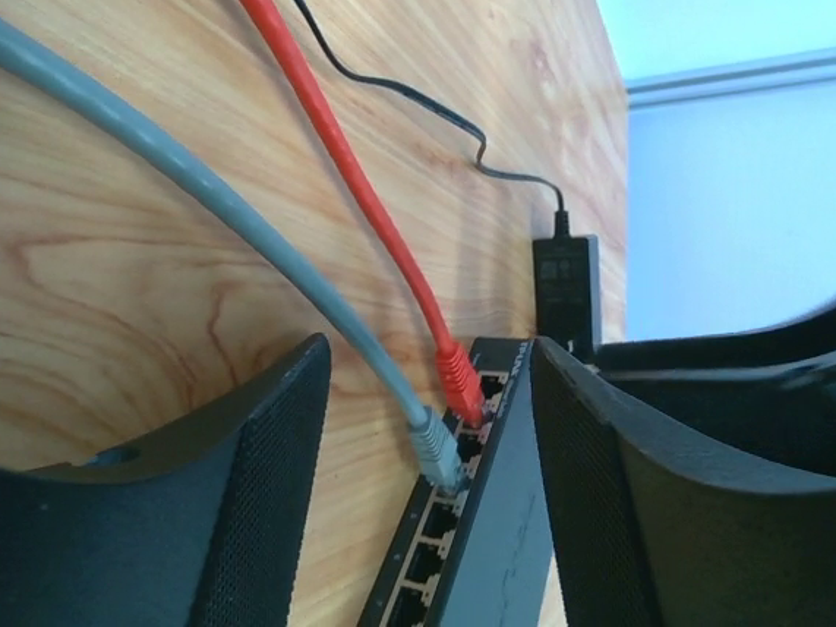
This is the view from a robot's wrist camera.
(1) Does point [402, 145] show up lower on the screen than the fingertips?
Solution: No.
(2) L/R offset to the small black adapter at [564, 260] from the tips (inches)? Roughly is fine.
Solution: Close to 3in to the right.
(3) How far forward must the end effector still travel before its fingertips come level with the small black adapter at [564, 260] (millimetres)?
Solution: The small black adapter at [564, 260] is 137mm ahead.
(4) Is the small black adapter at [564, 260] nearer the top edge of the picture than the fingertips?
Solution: Yes.
